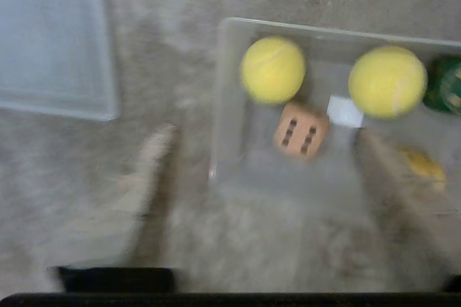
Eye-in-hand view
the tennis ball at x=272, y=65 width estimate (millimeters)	68
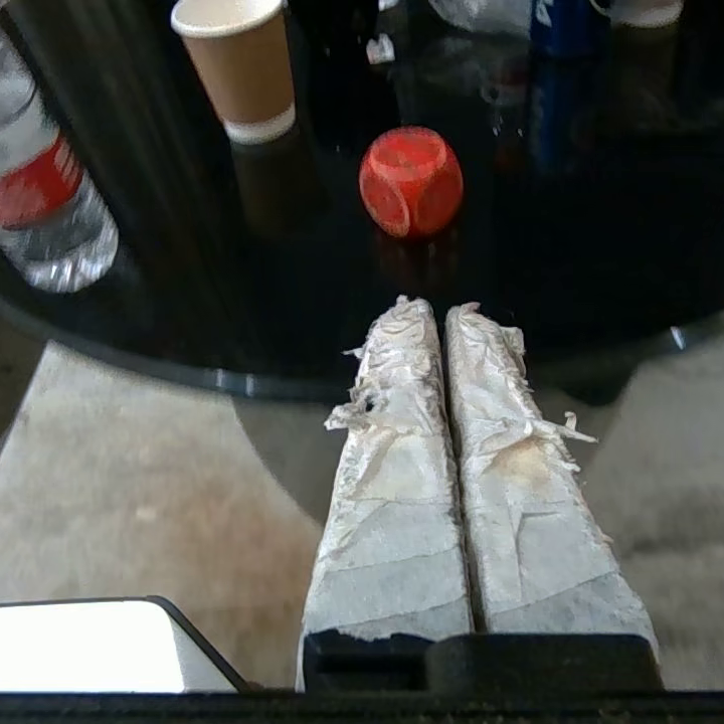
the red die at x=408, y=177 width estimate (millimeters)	65
